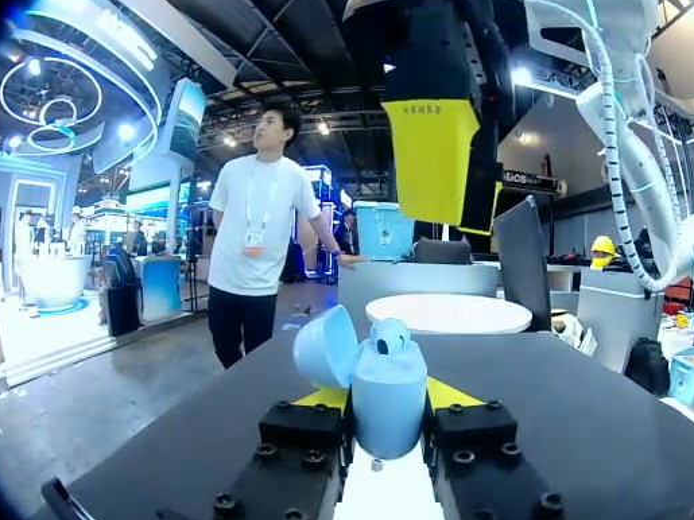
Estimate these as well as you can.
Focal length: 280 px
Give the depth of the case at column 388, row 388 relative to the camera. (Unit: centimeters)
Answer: Depth: 8.2 cm.
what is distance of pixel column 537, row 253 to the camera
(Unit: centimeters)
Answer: Pixel column 537, row 253 sits about 85.7 cm away.
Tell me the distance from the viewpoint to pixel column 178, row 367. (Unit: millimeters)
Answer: 1807 mm, roughly.
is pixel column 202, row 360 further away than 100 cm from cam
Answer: Yes
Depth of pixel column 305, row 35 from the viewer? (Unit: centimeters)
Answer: About 393.0 cm.
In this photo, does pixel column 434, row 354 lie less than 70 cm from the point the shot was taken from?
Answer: Yes
